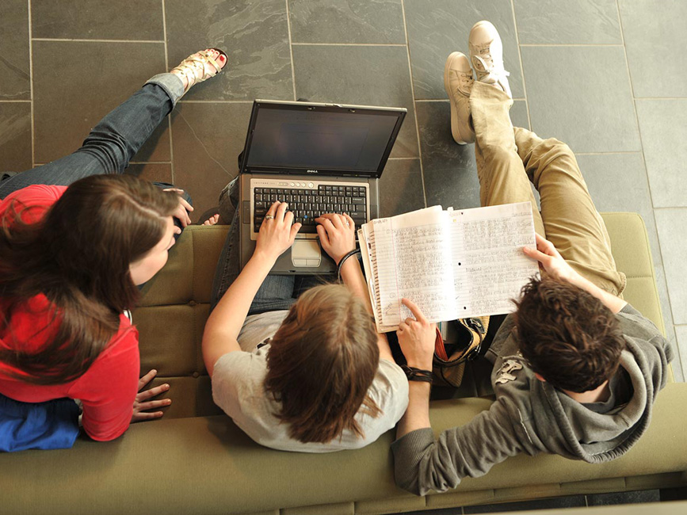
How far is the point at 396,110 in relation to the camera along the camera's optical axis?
139 cm

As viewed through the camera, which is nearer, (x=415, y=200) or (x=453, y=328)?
(x=453, y=328)

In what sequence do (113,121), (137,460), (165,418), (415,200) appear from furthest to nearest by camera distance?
(415,200) → (113,121) → (165,418) → (137,460)

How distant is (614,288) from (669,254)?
844mm

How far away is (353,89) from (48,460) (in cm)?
158

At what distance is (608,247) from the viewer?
168 centimetres

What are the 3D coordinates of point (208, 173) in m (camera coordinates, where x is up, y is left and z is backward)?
(0.30, 0.48, -2.04)

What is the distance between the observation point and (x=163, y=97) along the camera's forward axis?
1.91m

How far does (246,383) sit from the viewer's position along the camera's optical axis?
3.89ft

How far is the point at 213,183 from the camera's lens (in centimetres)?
203

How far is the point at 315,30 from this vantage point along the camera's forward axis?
2.17 meters

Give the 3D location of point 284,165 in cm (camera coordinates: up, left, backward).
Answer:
(25, 16, -156)

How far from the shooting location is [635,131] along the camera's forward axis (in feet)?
7.61

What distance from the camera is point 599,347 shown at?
117 centimetres

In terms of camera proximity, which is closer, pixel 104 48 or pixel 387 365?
pixel 387 365

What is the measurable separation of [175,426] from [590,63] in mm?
2104

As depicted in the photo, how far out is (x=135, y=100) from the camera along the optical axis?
6.09ft

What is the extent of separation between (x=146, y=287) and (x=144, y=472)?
1.64 feet

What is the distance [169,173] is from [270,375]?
1.15m

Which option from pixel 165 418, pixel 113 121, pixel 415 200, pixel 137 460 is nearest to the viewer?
pixel 137 460

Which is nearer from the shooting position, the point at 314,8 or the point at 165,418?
the point at 165,418

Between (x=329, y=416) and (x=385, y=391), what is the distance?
0.20 m

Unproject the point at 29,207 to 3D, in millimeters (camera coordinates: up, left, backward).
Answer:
(103, 651, -1180)
